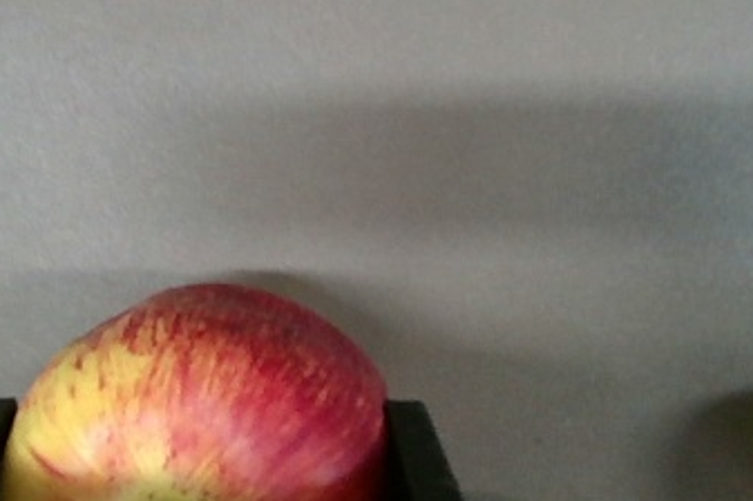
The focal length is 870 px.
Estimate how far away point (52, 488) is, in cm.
13.4
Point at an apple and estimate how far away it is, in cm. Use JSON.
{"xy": [193, 495], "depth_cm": 13.2}
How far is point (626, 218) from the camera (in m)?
0.191
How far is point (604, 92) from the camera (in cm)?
19.2
